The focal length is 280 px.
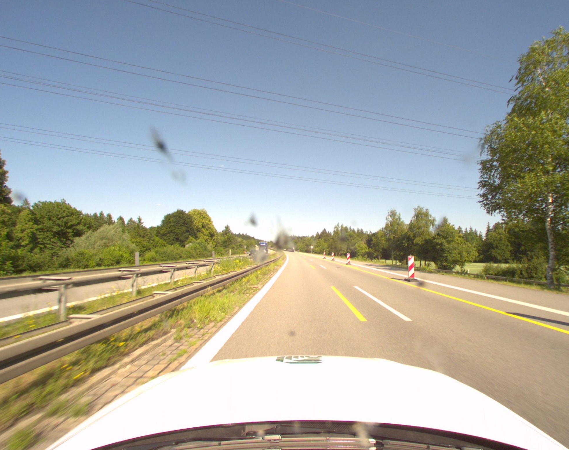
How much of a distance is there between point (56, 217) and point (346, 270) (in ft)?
270

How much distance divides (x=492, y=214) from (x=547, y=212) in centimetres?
276

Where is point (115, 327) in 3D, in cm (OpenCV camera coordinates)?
(-221, 133, 367)

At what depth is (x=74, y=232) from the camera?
76763mm

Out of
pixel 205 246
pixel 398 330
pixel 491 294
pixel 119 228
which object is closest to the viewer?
pixel 398 330

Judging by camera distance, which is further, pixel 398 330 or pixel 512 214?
pixel 512 214

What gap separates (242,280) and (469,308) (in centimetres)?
800

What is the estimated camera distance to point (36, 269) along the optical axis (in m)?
19.3

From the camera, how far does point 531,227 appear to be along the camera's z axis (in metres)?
15.0

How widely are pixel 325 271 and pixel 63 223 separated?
82.2 metres

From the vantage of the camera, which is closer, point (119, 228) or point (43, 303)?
point (43, 303)

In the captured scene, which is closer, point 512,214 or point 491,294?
point 491,294

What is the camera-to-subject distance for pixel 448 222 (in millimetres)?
57020

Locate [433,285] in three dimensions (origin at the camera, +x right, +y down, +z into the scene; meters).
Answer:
(6.18, 2.48, 11.21)

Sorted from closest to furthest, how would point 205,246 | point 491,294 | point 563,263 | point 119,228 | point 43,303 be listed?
1. point 43,303
2. point 491,294
3. point 563,263
4. point 119,228
5. point 205,246

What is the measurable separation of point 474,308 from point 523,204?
10.0 m

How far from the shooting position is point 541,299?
7644mm

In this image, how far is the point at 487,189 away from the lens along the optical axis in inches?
614

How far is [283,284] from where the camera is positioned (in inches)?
508

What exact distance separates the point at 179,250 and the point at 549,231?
41.0 metres

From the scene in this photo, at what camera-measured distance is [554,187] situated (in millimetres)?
12129

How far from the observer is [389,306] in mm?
7356

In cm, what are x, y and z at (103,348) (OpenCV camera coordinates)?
(-232, 157, 360)
